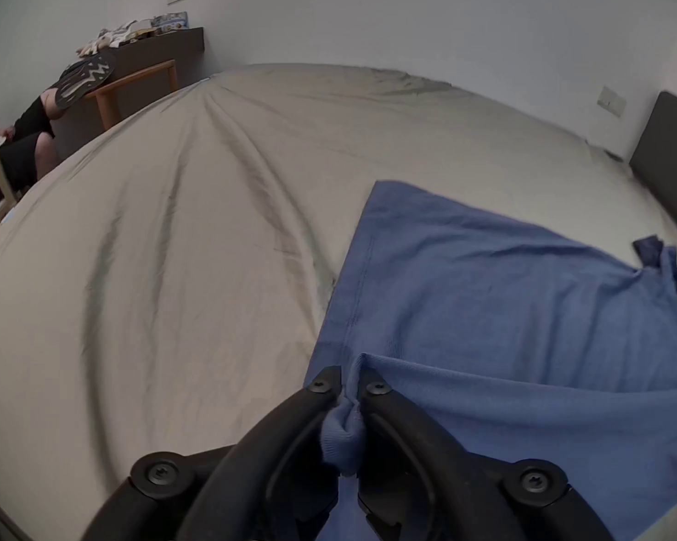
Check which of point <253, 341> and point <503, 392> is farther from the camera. point <253, 341>
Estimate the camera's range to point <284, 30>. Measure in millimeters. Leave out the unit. 814
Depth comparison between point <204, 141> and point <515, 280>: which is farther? point <204, 141>
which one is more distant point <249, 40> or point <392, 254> point <249, 40>
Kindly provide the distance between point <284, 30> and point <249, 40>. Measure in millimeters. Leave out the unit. 196
